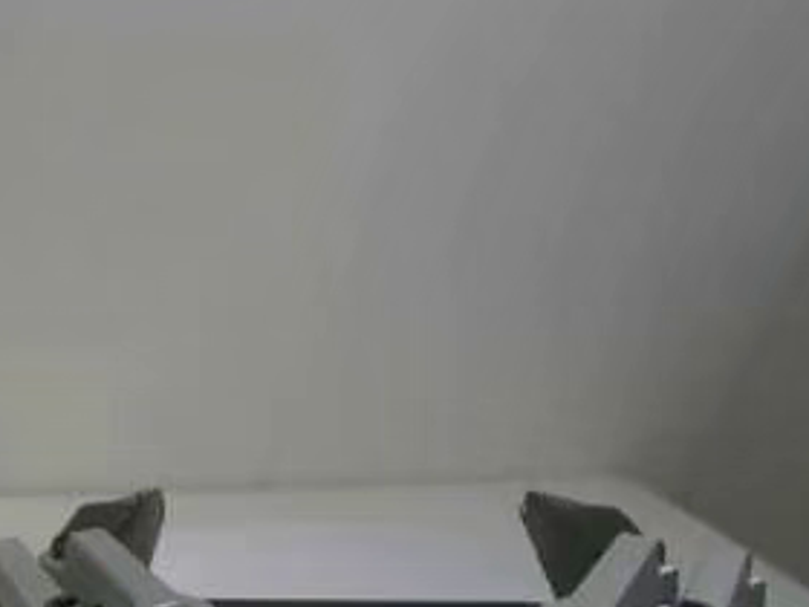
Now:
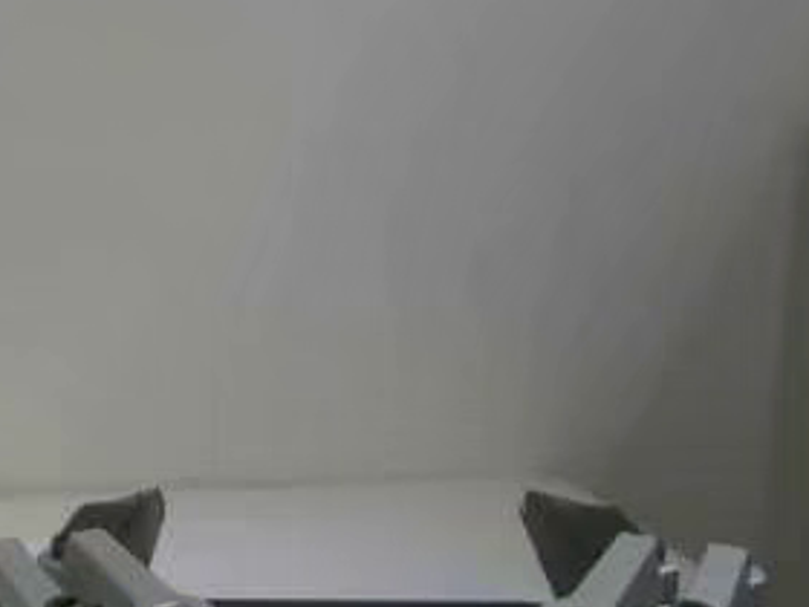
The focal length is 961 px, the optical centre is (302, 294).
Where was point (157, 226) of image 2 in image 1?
[230, 231]
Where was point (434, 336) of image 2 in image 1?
[506, 338]
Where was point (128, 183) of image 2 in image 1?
[201, 188]
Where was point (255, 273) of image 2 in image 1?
[327, 276]
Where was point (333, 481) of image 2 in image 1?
[406, 482]
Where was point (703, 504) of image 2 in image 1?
[781, 507]
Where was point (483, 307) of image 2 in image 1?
[556, 309]
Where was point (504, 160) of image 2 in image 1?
[576, 160]
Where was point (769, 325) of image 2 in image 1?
out of view
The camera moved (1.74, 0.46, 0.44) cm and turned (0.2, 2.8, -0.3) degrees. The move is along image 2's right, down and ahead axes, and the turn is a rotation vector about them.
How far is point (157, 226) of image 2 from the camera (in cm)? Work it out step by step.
Match in image 1: (230, 231)
Lens distortion: small
With the camera's turn undone = (230, 231) rotated by (-0.2, -2.8, 0.3) degrees = (183, 234)
Disparity in x = 183 − 157 = 26 px
Pixels from centre = 183 − 302 = -119 px
Depth = (focal length × move right − pixels from centre × move ahead) ÷ disparity = (961 × 1.74 − (-119) × 0.44) ÷ 26 = (1672.14 − (-52.36)) ÷ 26 = 1724.5 ÷ 26 = 66.3 cm
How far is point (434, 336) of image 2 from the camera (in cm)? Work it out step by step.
Match in image 1: (506, 338)
Lens distortion: small
With the camera's turn undone = (506, 338) rotated by (-0.2, -2.8, 0.3) degrees = (457, 342)
Disparity in x = 457 − 434 = 23 px
Pixels from centre = 457 − 302 = 155 px
Depth = (focal length × move right − pixels from centre × move ahead) ÷ disparity = (961 × 1.74 − 155 × 0.44) ÷ 23 = (1672.14 − 68.2) ÷ 23 = 1603.94 ÷ 23 = 69.7 cm
